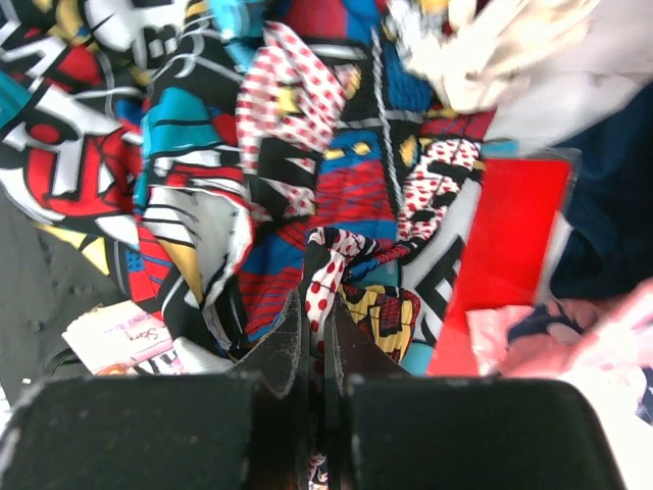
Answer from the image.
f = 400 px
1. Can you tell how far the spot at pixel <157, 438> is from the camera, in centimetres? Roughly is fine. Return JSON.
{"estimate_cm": 3}
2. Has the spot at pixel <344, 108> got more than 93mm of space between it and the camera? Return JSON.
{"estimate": true}
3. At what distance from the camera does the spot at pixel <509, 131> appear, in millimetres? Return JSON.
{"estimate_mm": 255}
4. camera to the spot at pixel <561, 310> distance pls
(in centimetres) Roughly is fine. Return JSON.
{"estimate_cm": 27}
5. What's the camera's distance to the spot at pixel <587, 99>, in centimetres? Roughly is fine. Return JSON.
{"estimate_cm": 25}
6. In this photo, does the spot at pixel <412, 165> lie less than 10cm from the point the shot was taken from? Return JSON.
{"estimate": false}
